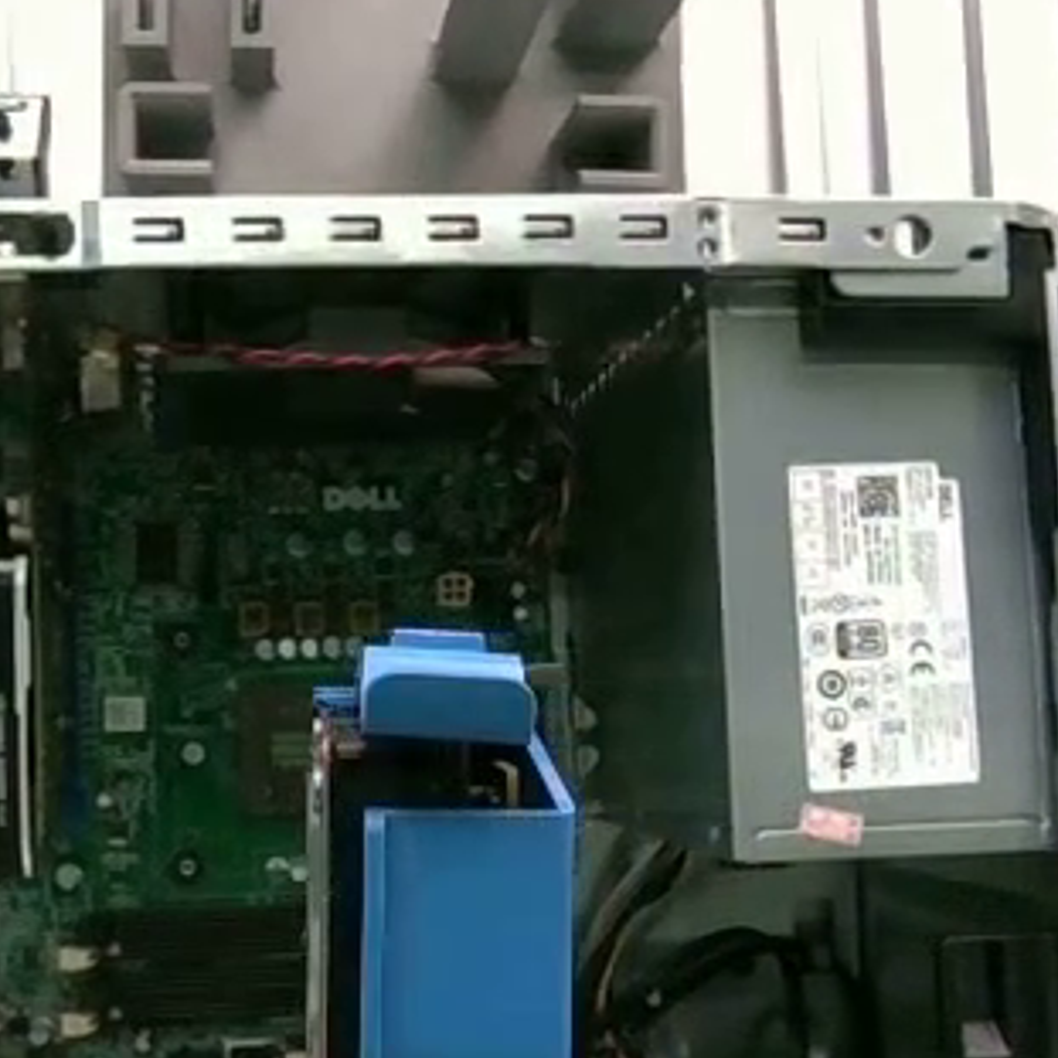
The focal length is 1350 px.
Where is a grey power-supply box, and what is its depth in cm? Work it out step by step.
Position in the image: (886, 614)
Edges: (807, 305), (821, 853)
Span in the image = √((821 - 807)² + (853 - 305)²) = 548 px
Physical span ≈ 13.0 cm
Distance = focal length · physical span / span in the image = 1350 · 13.0 / 548 = 32.0 cm
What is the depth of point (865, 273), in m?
0.31
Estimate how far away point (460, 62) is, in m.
0.47
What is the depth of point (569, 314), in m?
0.34
